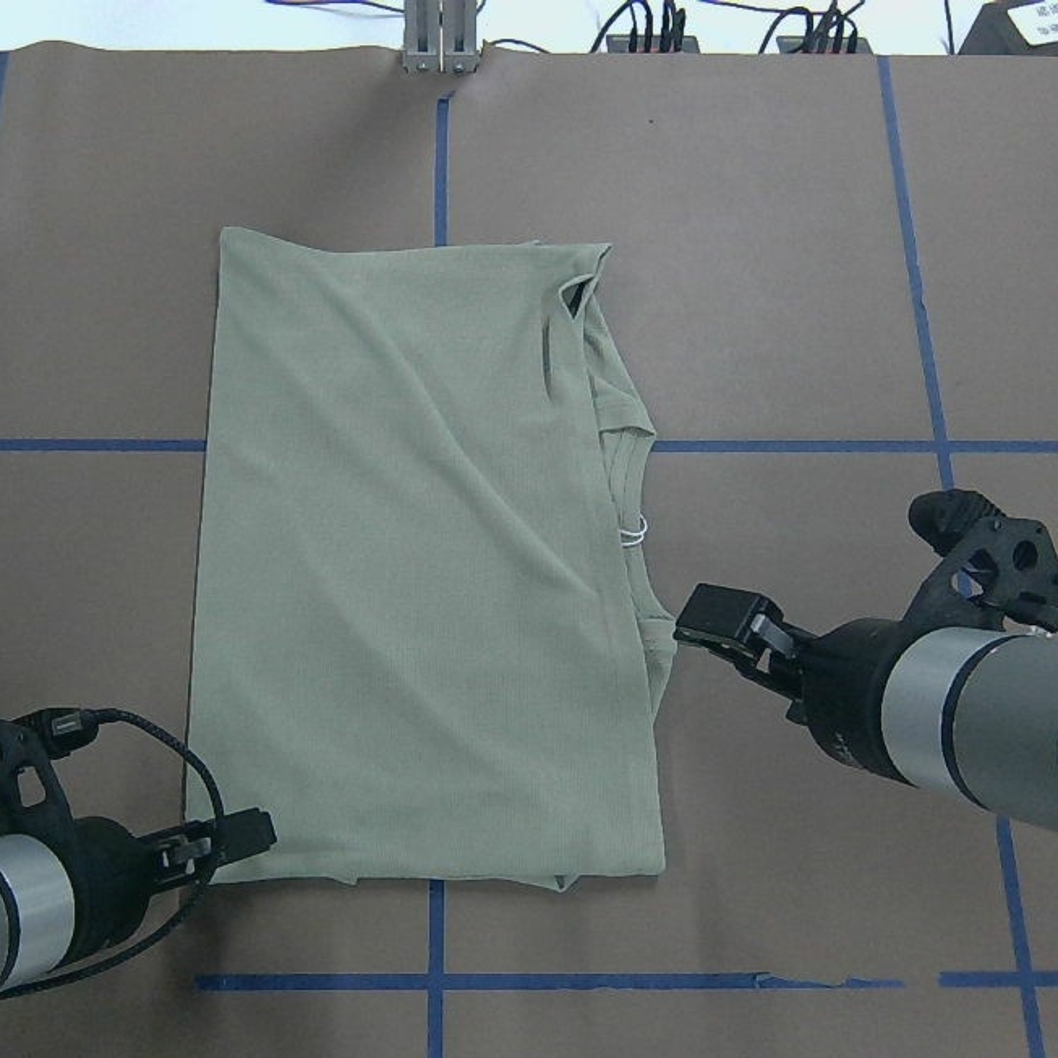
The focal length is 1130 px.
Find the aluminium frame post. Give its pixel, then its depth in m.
(439, 36), 0.990 m
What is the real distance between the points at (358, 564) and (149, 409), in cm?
21.8
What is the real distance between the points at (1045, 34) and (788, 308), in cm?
44.4
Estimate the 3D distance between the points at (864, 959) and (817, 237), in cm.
59.2
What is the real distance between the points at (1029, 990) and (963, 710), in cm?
41.8
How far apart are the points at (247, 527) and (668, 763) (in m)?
0.358
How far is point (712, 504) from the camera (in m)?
0.886
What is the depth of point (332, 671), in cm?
82.1
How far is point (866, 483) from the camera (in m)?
0.891
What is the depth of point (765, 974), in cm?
76.2
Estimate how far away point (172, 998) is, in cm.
75.1
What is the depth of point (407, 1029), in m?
0.746
